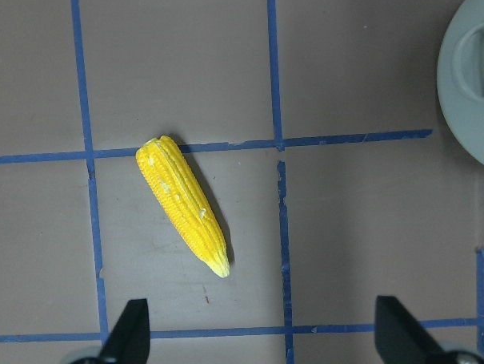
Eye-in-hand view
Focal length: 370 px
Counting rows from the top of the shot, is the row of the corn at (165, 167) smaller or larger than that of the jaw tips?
smaller
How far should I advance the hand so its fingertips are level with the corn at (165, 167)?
10.3 in
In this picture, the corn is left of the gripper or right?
left
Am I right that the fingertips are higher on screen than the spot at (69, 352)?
yes
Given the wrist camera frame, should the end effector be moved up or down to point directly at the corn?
up
